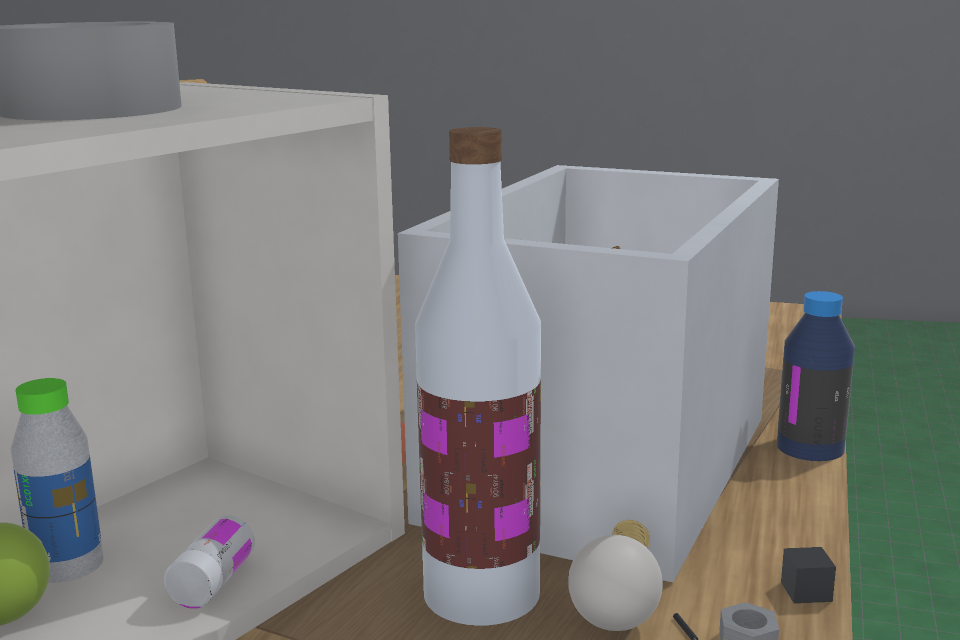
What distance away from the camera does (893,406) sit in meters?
2.65

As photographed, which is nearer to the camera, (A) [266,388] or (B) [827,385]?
(A) [266,388]

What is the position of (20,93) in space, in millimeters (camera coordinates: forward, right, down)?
(579, -250, -123)

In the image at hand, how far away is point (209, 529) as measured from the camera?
0.69m

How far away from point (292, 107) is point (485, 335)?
0.18 m

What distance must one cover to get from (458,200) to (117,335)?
1.034ft

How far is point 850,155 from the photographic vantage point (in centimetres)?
320.2

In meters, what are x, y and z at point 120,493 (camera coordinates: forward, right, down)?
(0.806, -0.272, 0.131)

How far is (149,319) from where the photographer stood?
801 millimetres

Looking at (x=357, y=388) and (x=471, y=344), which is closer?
(x=471, y=344)

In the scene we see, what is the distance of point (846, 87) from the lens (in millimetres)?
3147

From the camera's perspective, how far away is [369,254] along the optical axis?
2.317 ft

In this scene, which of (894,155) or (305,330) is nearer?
(305,330)

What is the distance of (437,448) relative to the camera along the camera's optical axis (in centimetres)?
63.7

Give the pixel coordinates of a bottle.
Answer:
(816, 382)

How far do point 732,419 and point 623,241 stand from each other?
206mm

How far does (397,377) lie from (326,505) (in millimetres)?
124

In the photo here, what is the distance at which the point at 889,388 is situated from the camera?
2.77m
